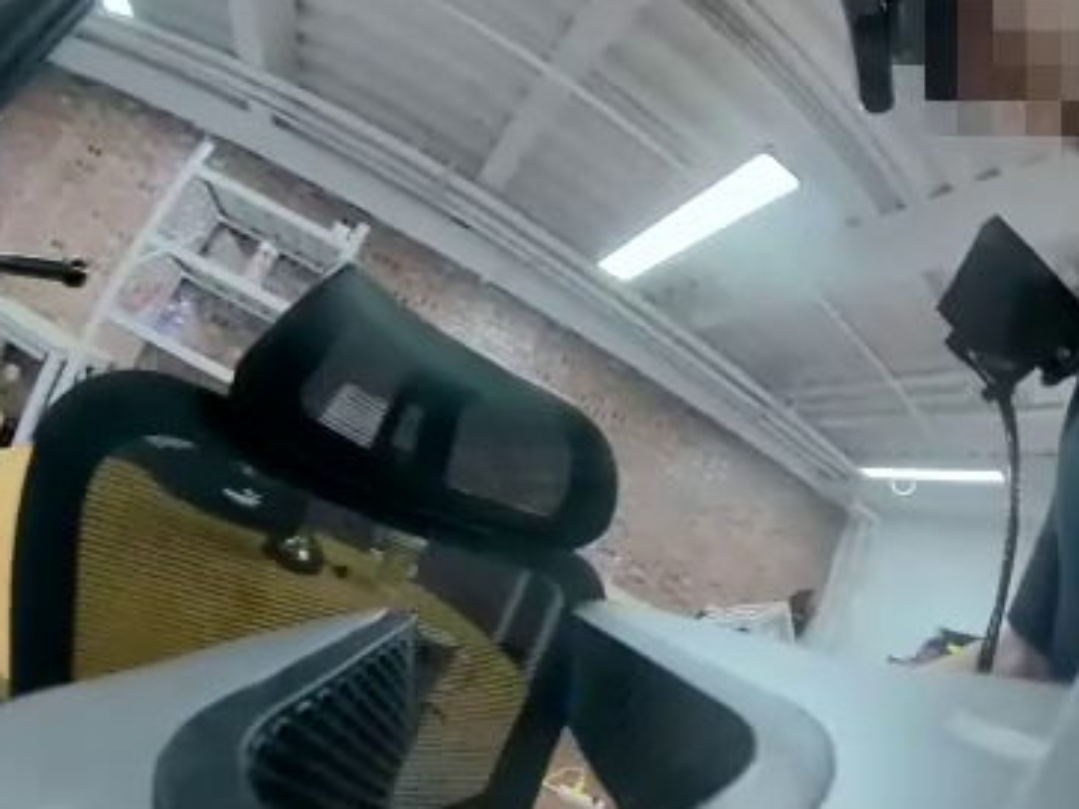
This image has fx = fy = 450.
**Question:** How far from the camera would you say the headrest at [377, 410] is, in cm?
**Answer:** 33.3 cm

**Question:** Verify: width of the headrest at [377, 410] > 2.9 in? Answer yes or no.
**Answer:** yes

